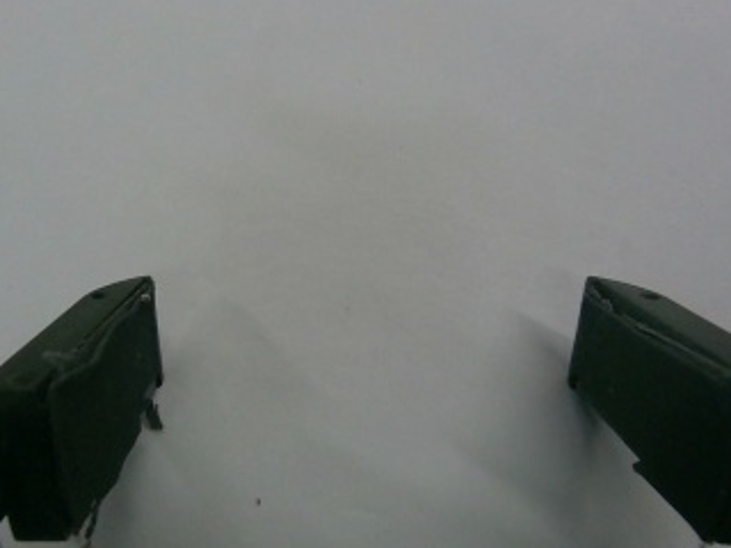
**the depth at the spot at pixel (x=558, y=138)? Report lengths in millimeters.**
It's roughly 143 millimeters from the lens.

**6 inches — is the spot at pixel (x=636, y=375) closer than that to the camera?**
Yes

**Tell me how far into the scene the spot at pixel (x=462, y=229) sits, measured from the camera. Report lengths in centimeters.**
The camera is 13 centimeters from the spot at pixel (x=462, y=229).

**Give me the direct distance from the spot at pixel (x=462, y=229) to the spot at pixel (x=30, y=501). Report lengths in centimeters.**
approx 10 centimeters

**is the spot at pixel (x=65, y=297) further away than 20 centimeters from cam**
No

